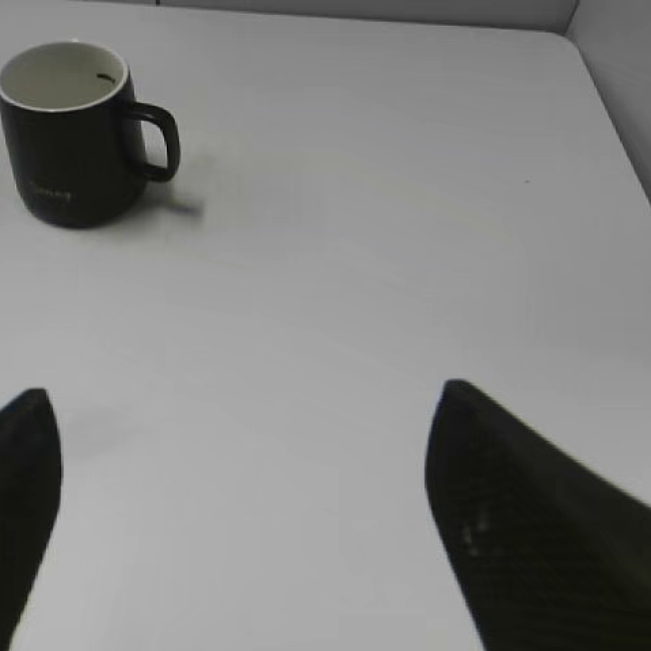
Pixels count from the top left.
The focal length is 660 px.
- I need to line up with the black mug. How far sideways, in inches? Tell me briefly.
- 3.8 inches to the left, more or less.
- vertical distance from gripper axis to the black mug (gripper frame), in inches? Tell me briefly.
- 0.5 inches up.
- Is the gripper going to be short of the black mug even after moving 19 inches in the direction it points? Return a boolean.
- false
